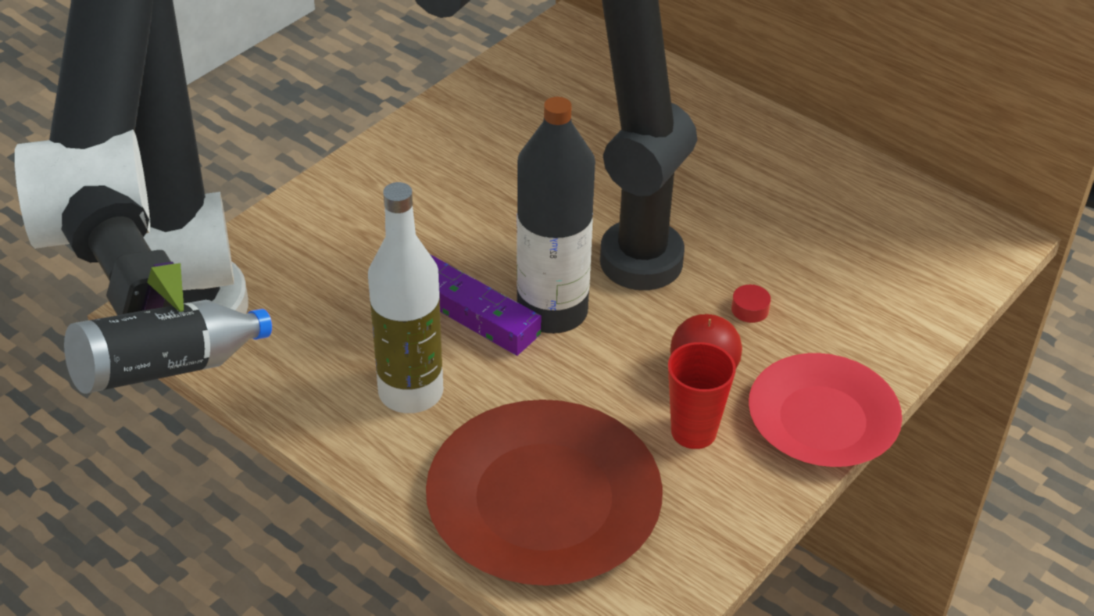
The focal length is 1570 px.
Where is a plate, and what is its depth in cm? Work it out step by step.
Pixel: (825, 410)
Opposite edges: (750, 393), (900, 426)
Span in pixels = sqrt((900 - 750)**2 + (426 - 393)**2) = 154 px
Actual span ~ 17.3 cm
Distance from the camera = focal length * actual span / span in pixels = 1570 * 17.3 / 154 = 176.4 cm
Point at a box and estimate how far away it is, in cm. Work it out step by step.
Pixel: (486, 309)
Opposite edges: (466, 327), (488, 286)
Span in pixels = sqrt((488 - 466)**2 + (327 - 286)**2) = 47 px
Actual span ~ 5.6 cm
Distance from the camera = focal length * actual span / span in pixels = 1570 * 5.6 / 47 = 187.1 cm
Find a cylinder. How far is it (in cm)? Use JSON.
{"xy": [751, 303], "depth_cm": 190.8}
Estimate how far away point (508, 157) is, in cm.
213.5
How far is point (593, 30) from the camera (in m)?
2.353
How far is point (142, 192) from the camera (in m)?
1.660
